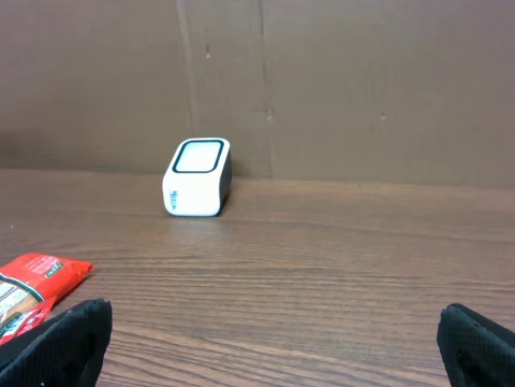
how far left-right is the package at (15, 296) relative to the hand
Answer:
25.7 cm left
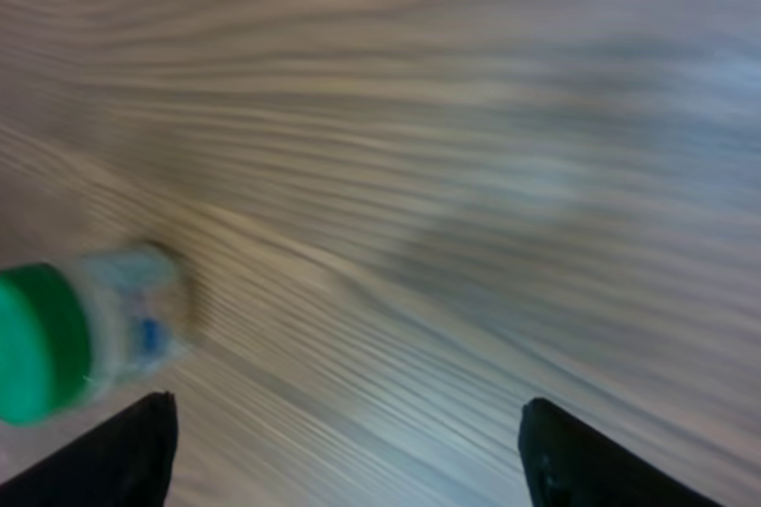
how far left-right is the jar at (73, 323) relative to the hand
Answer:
11.4 cm left
